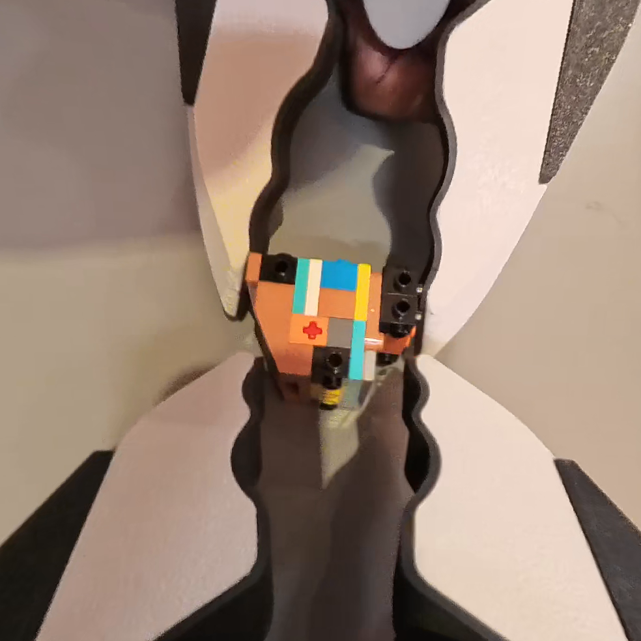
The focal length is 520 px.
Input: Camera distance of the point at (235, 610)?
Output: 6.5 centimeters
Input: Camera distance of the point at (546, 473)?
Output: 8.6 centimeters
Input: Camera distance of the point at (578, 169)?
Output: 21.2 centimeters
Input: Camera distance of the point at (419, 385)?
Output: 11.3 centimeters
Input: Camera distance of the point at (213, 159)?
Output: 14.4 centimeters
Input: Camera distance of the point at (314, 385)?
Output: 13.5 centimeters
